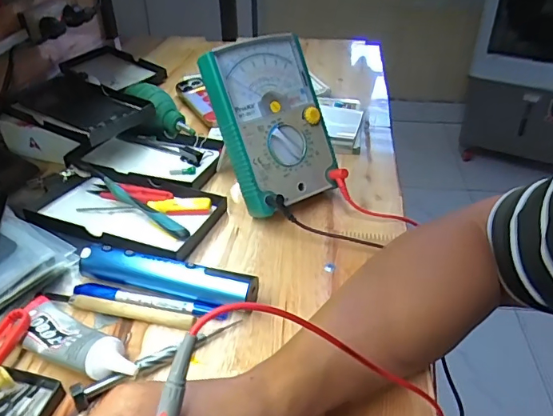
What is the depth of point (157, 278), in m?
0.377
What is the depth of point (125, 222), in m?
0.464
